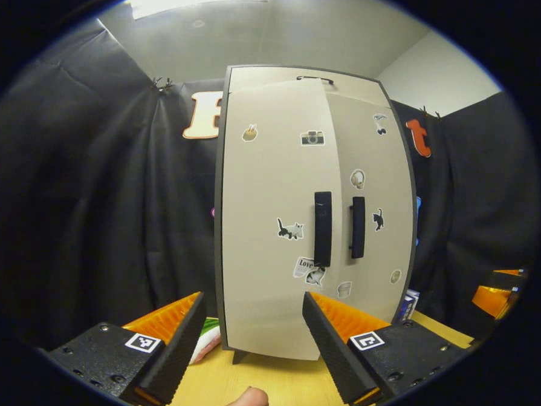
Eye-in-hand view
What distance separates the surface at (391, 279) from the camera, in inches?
15.2 in.
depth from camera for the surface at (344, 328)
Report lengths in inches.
3.3 in.
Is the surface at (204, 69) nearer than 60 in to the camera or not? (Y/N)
Y.
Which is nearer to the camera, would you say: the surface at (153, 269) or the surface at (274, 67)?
The surface at (274, 67).
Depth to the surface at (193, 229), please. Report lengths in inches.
29.0 in.
